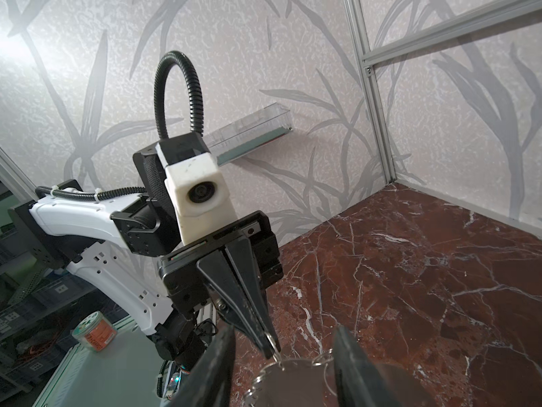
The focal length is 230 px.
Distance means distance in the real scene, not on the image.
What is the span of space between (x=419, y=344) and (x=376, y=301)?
0.343ft

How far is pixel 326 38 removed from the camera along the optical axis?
68.7 centimetres

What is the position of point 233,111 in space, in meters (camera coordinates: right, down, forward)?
(-0.112, -0.262, 0.704)

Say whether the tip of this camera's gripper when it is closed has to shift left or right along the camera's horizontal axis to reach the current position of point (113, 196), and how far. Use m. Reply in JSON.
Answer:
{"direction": "left", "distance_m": 0.238}

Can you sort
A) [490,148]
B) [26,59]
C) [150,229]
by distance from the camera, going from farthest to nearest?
[26,59] → [490,148] → [150,229]

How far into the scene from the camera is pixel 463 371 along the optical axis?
0.320 metres

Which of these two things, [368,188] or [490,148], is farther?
[368,188]

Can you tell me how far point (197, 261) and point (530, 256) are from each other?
23.03 inches

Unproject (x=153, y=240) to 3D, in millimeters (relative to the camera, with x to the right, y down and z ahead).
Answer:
(-136, 41, 274)

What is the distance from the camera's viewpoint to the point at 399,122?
705 millimetres

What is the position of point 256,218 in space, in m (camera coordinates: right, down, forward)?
(-0.013, 0.014, 0.225)

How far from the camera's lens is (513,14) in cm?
33.3

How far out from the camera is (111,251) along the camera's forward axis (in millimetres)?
469

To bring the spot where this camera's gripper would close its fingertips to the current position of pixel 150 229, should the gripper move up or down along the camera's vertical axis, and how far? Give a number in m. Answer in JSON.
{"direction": "up", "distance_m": 0.022}

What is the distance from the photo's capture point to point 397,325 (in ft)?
1.357

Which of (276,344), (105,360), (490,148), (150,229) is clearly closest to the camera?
(276,344)

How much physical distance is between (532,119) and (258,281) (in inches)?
22.36

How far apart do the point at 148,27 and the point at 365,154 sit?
0.740 meters

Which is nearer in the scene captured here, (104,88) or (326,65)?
(104,88)

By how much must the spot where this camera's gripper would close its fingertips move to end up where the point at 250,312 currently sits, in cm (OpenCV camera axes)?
(-1.7, 1.8, 6.2)

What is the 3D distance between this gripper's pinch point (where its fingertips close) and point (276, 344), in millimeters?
60

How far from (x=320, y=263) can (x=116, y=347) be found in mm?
683

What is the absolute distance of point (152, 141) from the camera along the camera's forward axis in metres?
0.688

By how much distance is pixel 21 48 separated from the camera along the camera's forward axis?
572mm

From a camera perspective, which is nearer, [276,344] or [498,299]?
[276,344]

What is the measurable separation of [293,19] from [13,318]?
2808mm

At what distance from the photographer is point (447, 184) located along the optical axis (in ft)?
2.083
